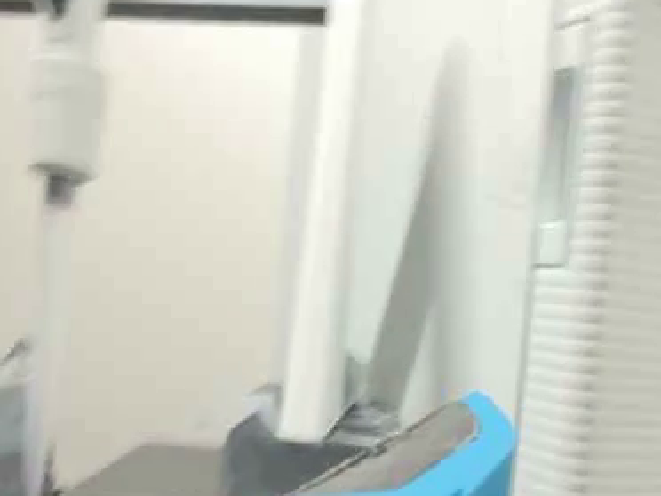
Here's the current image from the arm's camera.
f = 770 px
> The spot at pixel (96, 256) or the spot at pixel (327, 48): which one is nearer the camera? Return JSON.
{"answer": "spot at pixel (327, 48)"}
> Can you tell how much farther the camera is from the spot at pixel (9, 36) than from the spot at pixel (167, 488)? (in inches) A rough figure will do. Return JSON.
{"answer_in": 26}
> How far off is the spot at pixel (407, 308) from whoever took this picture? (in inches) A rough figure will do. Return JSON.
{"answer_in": 18}
